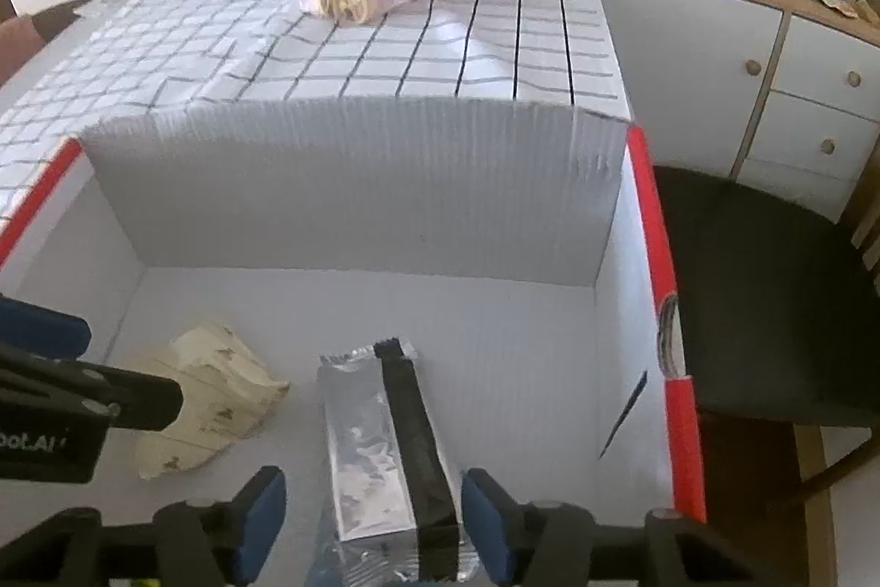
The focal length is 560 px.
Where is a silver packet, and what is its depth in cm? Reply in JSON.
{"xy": [396, 531], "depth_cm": 17.6}
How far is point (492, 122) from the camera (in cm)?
21.5
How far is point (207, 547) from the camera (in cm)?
7.8
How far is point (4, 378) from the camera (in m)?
0.100
